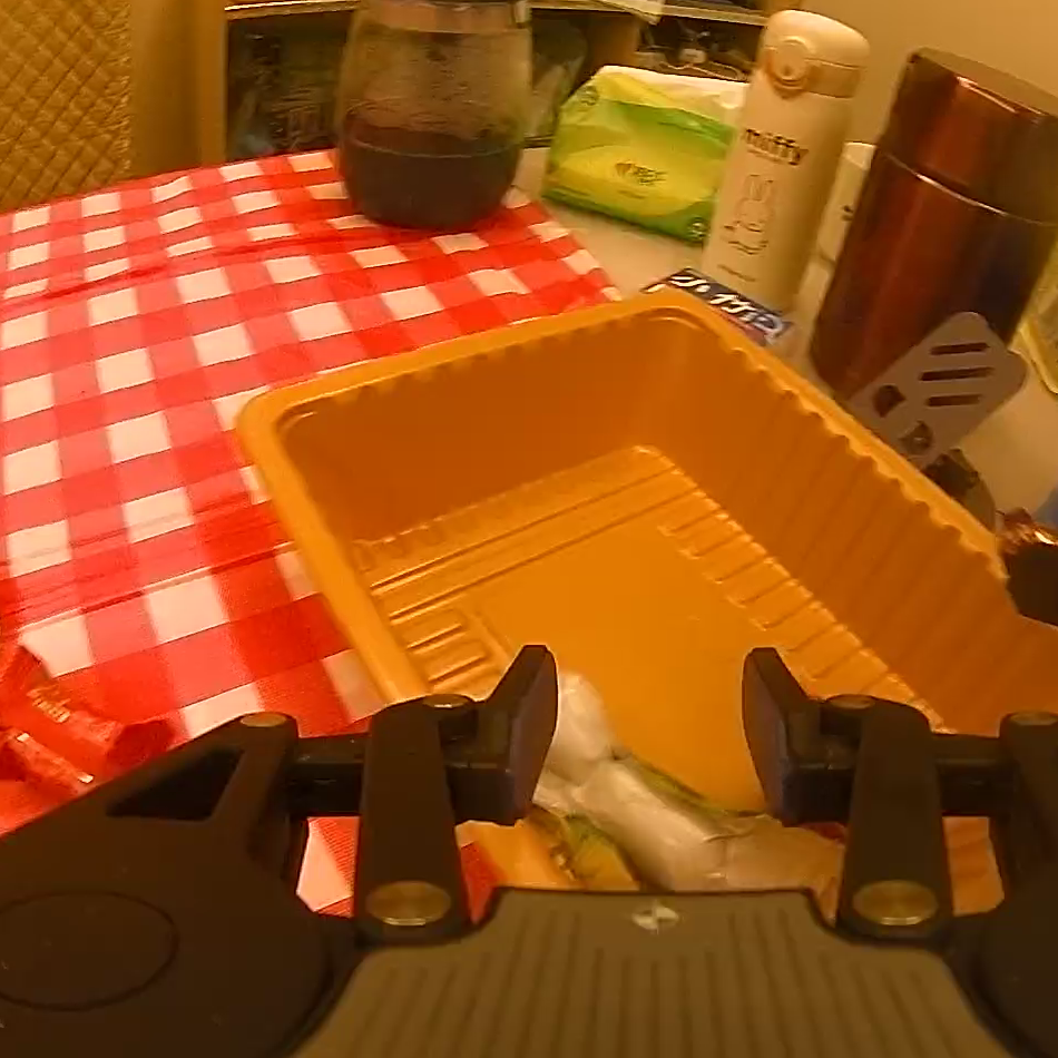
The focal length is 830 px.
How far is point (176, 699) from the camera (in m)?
0.237
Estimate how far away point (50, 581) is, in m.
0.253
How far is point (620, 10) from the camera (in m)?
1.025
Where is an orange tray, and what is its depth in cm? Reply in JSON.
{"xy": [616, 485], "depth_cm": 36.2}
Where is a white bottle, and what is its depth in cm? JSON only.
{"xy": [776, 183], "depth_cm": 45.6}
